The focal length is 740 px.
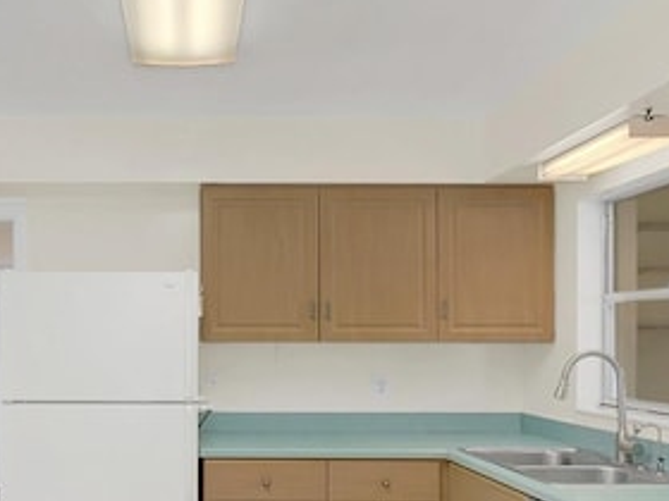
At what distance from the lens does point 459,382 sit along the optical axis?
13.3ft

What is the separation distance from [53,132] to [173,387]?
1.45m

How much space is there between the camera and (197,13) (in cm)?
237

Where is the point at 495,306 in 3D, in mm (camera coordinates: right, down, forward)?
(751, 291, 3813)

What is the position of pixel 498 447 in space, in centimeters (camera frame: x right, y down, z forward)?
(70, 89, 340)

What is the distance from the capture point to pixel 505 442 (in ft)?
11.9

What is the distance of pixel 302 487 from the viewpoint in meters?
3.16

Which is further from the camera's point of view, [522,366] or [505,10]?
[522,366]

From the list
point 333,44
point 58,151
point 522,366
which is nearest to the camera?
point 333,44

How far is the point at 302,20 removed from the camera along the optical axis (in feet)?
8.68

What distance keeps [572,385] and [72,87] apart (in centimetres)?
261

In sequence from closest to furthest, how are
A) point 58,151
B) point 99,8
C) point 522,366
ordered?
point 99,8 < point 58,151 < point 522,366

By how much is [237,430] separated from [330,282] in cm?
92

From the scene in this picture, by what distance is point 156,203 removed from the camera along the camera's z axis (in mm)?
3874

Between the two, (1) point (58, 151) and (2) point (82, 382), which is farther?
(1) point (58, 151)

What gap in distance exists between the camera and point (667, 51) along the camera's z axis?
2551 millimetres

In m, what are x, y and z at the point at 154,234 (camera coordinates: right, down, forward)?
(-0.97, -0.08, 3.86)

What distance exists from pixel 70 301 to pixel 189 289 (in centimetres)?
50

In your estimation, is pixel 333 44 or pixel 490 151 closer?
pixel 333 44

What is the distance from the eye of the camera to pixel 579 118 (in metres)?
3.03

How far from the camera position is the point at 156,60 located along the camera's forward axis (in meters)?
2.70

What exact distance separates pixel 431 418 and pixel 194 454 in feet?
4.86

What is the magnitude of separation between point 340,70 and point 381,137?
2.39ft
